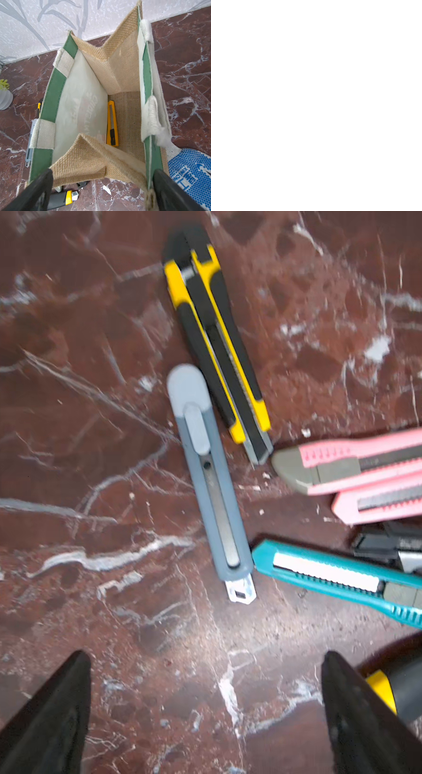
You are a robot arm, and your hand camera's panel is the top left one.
- how far left or right do the fingers have to go to be in line with the pouch @ (127, 60)
A rough figure will do. Spell it out.
- Five centimetres to the right
- Which way in the onboard image, up or down, gets the tool pointing at the pouch @ (127, 60)?
- Up
- Question for the scene: gripper goes 11 centimetres ahead in its facing direction — is the pouch @ (127, 60) still beyond it? True or false?
- True
